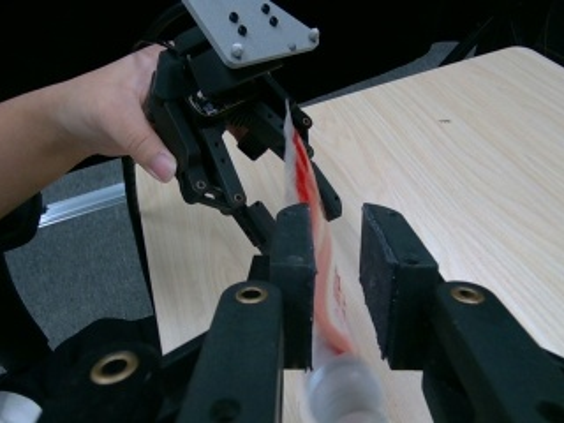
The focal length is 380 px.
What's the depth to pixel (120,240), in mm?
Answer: 1178
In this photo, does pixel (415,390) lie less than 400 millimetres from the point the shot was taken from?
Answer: yep
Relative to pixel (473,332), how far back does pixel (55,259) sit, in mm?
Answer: 1105
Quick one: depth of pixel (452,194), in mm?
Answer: 391
